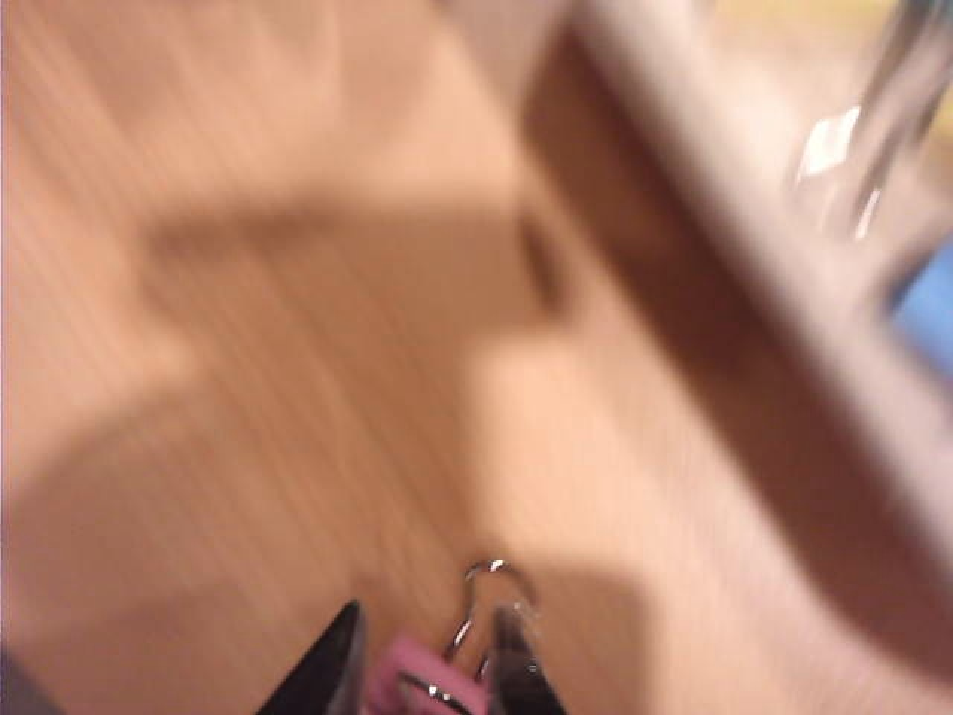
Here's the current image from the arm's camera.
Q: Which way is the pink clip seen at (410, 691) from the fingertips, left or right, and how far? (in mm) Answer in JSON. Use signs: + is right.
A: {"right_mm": -5}
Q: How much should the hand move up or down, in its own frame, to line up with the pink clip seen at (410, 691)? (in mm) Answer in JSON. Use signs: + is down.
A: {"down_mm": 35}
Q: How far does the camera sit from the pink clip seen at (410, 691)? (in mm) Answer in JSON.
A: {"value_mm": 124}
